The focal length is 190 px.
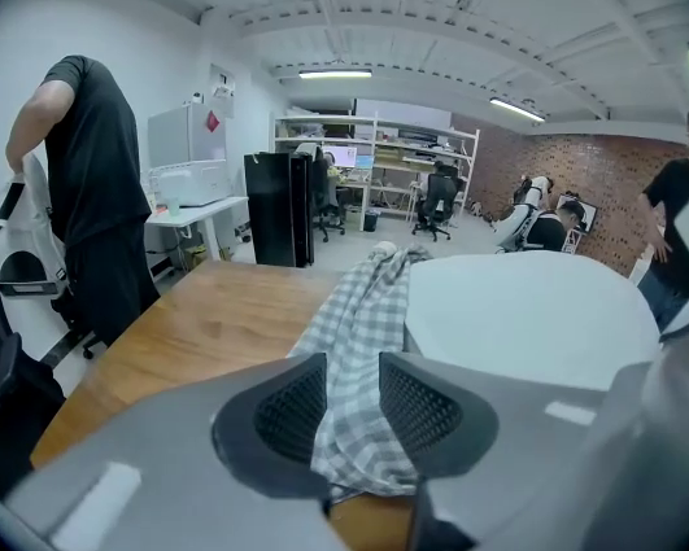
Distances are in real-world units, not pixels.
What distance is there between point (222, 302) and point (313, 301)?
18.6cm

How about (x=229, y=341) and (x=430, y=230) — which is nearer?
(x=229, y=341)

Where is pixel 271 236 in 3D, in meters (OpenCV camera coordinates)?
(-0.550, -0.289, 1.416)

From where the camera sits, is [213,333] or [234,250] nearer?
[213,333]

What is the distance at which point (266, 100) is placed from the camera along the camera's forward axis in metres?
2.40

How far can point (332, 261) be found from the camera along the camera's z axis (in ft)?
6.58

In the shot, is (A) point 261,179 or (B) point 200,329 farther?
(A) point 261,179

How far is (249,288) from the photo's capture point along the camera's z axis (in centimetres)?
40.8

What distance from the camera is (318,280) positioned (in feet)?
1.49

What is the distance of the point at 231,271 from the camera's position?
18.03 inches

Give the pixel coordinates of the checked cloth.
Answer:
(367,326)

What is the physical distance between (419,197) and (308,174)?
206.0 centimetres

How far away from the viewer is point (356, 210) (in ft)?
10.19

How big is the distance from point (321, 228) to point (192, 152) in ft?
5.56

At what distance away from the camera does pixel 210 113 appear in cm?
112.6

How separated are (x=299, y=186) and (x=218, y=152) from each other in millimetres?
843

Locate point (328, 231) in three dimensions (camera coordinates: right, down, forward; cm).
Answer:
(-22.3, -62.5, 272.1)

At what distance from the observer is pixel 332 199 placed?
2235 millimetres
